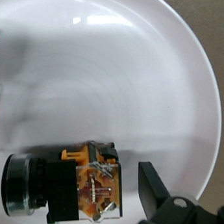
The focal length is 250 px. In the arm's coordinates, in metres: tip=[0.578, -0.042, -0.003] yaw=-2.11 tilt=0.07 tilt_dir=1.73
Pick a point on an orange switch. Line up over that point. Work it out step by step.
Orange switch: at (63, 185)
Going straight down, the gripper lands at: (64, 167)
Offset right in the picture: about 0.003 m
Offset up in the picture: about 0.002 m
Picture right, in the arm's axes = (cos(yaw), sin(yaw)) = (cos(-2.11), sin(-2.11)) = (-0.513, -0.858)
Picture up, in the arm's axes = (-sin(yaw), cos(yaw)) = (0.858, -0.513)
Move = offset right * picture right + offset up * picture up = 0.003 * (-0.513, -0.858) + 0.002 * (0.858, -0.513) = (0.000, -0.004) m
Goal = tip + move = (0.578, -0.042) + (0.000, -0.004) = (0.578, -0.046) m
Length of the move = sqrt(0.000^2 + (-0.004)^2) = 0.004 m
Lined up before moving (within 0.02 m)? 0.004 < 0.02, so yes
